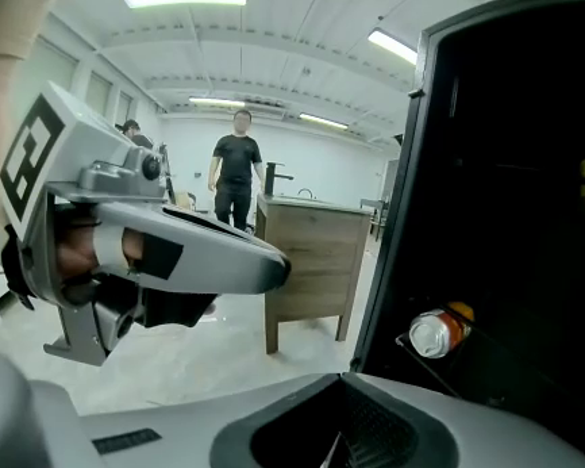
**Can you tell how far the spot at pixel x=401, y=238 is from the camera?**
about 24 centimeters

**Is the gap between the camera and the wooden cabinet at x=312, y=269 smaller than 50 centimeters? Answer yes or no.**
no

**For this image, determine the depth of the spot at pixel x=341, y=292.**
about 101 centimeters

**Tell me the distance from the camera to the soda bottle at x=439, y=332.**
about 19 centimeters

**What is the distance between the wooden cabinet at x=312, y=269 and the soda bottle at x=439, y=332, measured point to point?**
about 76 centimeters

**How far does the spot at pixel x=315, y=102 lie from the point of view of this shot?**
about 466 centimeters

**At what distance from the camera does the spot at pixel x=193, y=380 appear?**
about 78 centimeters

